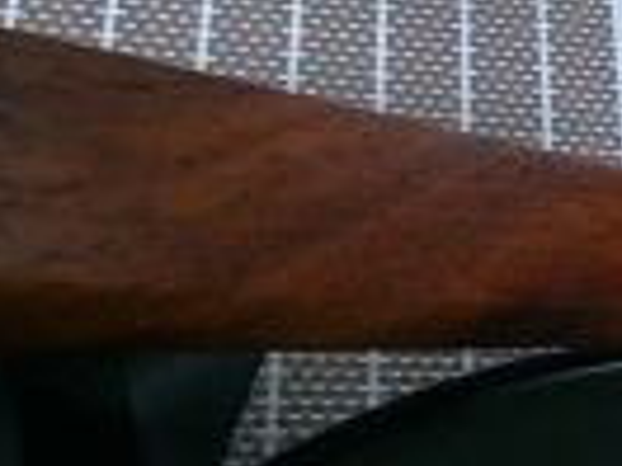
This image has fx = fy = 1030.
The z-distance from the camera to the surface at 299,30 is 15.1 centimeters.
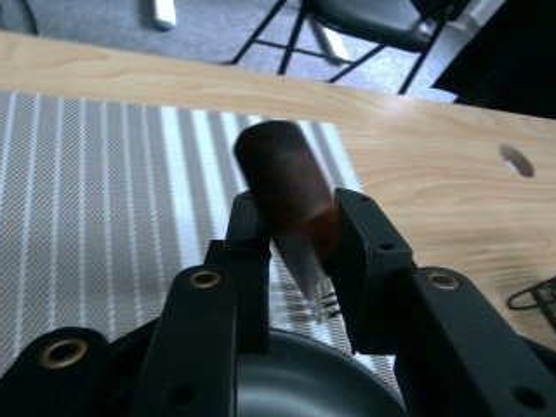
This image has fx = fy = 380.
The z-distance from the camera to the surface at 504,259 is 32.6 centimeters.
